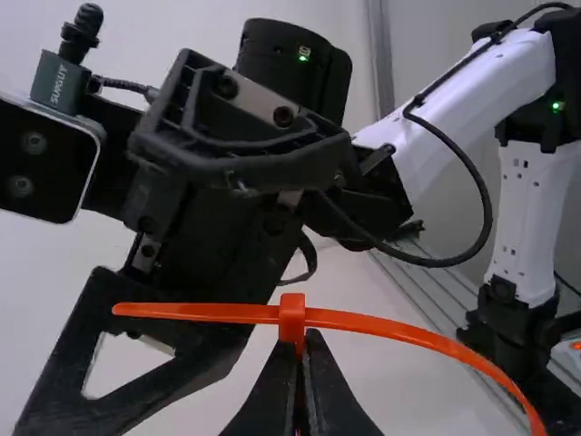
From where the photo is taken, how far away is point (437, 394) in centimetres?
54.4

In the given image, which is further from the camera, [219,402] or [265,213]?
[219,402]

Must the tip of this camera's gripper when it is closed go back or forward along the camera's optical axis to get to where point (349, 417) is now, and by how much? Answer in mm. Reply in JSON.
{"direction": "back", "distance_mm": 39}

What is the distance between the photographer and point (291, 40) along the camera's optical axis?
19.9cm

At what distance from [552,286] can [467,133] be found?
0.26 m

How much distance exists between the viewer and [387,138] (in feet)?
0.88

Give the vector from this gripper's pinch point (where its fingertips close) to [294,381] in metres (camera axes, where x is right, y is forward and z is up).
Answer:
(-0.001, -0.026, 0.003)

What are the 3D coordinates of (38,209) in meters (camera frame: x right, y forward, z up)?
(-0.105, 0.142, 0.005)

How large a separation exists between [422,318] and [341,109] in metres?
0.57

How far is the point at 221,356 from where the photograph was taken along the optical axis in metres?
0.13

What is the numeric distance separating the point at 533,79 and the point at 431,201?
77.5cm

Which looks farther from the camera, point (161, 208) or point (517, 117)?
point (517, 117)

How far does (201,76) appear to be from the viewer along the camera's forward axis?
0.369 feet

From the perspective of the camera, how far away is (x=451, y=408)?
52.0 cm

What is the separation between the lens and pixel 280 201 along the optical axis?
0.15 m

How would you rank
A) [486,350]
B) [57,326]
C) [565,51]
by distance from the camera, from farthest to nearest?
[57,326]
[486,350]
[565,51]

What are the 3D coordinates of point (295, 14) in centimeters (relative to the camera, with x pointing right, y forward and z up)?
(-0.6, 76.6, 45.2)

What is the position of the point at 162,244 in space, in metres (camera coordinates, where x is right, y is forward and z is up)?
(-0.058, 0.152, -0.010)

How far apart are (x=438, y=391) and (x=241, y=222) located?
0.54 meters

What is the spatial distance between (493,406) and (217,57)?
0.82 metres

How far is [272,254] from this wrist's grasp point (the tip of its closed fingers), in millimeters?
57

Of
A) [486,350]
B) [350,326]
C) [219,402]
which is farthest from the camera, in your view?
[219,402]

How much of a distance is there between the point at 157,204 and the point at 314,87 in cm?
12.3

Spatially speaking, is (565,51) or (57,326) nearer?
(565,51)

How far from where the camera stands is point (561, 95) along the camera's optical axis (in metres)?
0.32

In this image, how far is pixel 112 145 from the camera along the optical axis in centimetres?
15.3

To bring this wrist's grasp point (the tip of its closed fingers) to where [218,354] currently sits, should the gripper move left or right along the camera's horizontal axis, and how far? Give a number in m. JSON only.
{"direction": "left", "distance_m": 0.030}
